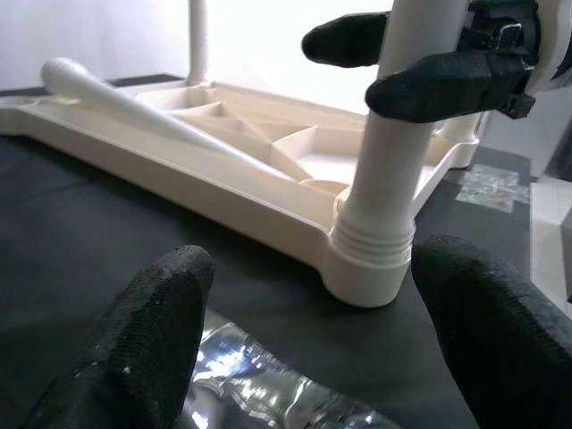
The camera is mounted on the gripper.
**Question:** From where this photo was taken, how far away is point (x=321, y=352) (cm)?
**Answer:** ~20 cm

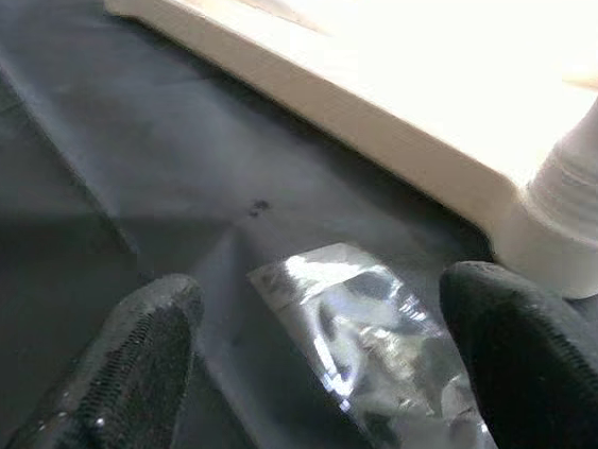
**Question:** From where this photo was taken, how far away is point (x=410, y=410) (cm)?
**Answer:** ~15 cm

